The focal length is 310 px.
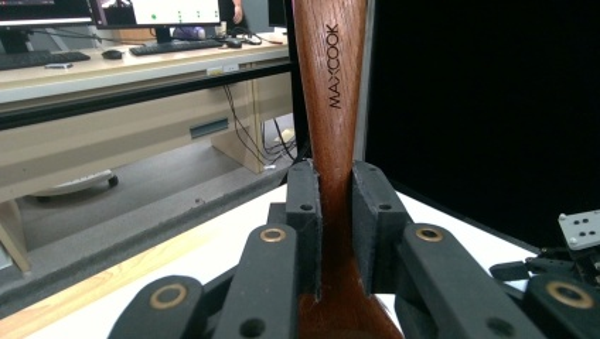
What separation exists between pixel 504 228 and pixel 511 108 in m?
0.462

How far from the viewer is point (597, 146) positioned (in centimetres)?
82.7

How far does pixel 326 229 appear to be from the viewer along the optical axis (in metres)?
0.098

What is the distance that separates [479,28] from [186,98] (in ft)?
3.858

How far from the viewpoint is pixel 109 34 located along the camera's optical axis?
62.51 inches

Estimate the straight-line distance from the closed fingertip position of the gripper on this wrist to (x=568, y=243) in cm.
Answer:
32.2

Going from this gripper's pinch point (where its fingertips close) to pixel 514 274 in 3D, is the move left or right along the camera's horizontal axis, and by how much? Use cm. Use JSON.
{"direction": "right", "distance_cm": 25.5}

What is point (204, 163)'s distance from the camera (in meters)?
1.973

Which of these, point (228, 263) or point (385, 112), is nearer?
point (228, 263)

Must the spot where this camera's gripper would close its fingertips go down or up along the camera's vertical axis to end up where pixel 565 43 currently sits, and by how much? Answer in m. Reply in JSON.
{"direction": "up", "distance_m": 0.332}

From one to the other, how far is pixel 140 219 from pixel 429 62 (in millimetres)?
1436

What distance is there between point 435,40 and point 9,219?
179.1 cm

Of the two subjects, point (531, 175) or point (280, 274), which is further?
point (531, 175)

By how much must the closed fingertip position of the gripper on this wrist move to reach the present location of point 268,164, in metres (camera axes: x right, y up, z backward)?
(-0.211, 0.040, -1.825)

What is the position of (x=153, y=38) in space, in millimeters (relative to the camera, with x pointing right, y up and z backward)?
(-788, 705, -1639)

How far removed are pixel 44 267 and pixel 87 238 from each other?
182mm

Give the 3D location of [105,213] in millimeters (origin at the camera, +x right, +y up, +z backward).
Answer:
(-974, -222, -1526)

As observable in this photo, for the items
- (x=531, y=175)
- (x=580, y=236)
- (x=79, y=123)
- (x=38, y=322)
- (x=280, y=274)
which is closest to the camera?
(x=280, y=274)

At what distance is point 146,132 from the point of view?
135.2cm

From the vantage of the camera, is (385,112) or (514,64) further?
(385,112)

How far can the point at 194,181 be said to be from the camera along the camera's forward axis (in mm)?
1788

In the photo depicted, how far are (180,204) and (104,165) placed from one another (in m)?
0.418

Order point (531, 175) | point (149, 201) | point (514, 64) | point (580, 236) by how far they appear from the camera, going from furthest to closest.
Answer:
1. point (149, 201)
2. point (531, 175)
3. point (514, 64)
4. point (580, 236)

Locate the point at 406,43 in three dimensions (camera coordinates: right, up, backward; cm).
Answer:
(37.5, 44.7, -107.7)

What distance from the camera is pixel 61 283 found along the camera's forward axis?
117.4 cm

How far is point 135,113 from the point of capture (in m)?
1.292

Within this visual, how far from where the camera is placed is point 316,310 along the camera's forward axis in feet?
0.313
